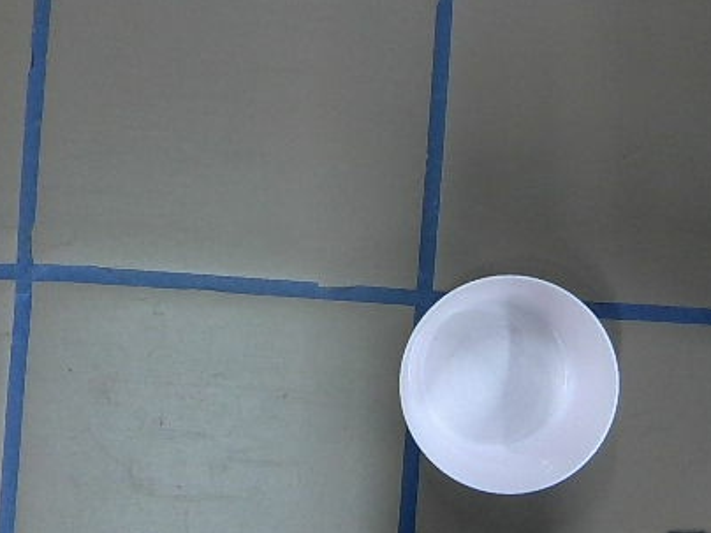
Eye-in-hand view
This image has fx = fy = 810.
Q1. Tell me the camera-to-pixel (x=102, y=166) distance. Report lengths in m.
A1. 0.485

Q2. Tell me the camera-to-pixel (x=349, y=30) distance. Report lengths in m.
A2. 0.484

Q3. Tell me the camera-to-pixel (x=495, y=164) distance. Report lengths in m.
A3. 0.486

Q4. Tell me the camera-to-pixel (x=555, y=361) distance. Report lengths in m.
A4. 0.483

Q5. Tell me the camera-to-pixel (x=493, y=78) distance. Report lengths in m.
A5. 0.485

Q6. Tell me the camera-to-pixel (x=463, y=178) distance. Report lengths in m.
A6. 0.486

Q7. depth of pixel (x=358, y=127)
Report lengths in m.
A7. 0.485

